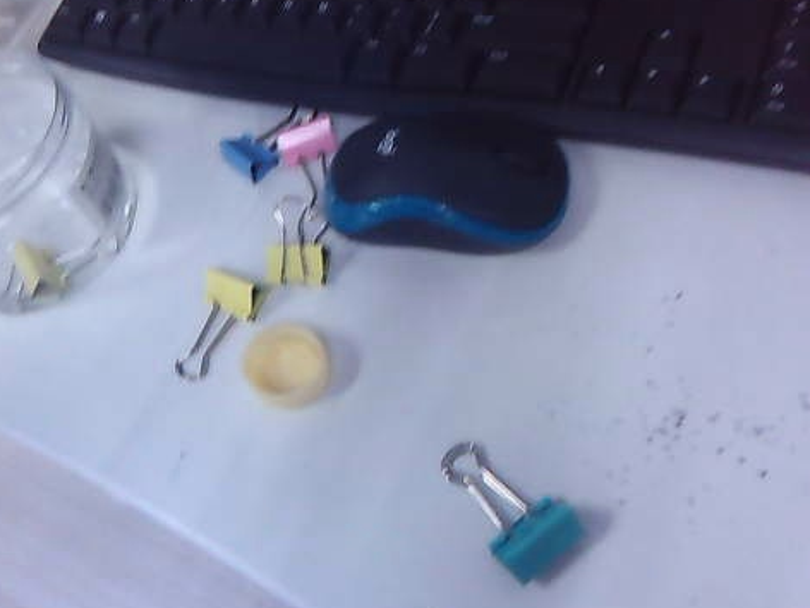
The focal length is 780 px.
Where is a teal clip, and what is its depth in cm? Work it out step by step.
Location: (548, 529)
Endpoints: (450, 449), (559, 558)
Span in pixels = √((559 − 450)² + (558 − 449)²) = 154 px
Actual span ≈ 5.0 cm
Distance from the camera = focal length × actual span / span in pixels = 780 × 5.0 / 154 = 25.3 cm
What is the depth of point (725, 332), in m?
0.270
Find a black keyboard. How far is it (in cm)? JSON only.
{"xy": [685, 35], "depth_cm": 30.9}
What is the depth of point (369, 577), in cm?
26.1
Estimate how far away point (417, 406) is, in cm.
28.7
